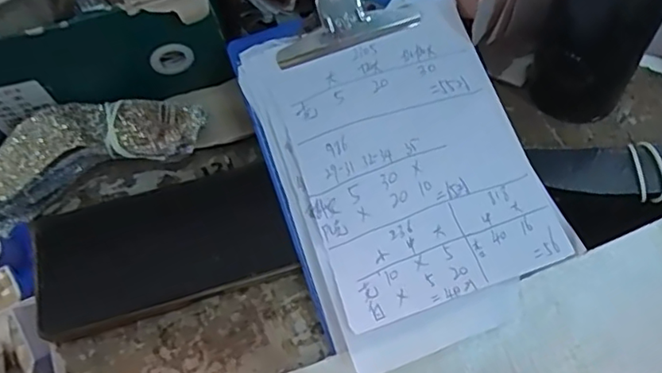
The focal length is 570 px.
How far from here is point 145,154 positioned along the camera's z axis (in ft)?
1.245

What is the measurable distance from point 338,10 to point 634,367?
26.8 centimetres

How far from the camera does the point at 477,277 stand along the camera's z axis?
0.307 meters

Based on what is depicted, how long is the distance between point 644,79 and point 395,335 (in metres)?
0.260

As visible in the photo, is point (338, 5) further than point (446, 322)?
Yes

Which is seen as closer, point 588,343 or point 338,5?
point 588,343

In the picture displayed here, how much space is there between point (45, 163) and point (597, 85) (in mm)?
339

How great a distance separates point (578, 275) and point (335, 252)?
136 millimetres

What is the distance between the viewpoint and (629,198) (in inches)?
13.20

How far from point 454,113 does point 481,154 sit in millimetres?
31

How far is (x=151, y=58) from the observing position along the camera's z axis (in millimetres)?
369

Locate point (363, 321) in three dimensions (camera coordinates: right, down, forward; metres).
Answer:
(0.018, 0.071, 0.302)

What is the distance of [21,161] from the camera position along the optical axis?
357mm

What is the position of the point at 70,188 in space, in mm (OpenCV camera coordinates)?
(-163, 1, 386)

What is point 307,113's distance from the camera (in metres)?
0.348

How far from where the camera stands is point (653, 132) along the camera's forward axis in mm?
369

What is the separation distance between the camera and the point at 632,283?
0.999ft

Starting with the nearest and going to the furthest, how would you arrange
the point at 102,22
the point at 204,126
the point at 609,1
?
the point at 609,1, the point at 102,22, the point at 204,126

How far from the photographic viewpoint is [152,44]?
0.358 metres

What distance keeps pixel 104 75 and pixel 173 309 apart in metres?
0.150

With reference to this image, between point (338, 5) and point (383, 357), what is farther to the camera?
point (338, 5)

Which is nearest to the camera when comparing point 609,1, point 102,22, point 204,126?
point 609,1

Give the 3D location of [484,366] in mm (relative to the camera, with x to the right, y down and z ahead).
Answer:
(82, 96, 300)
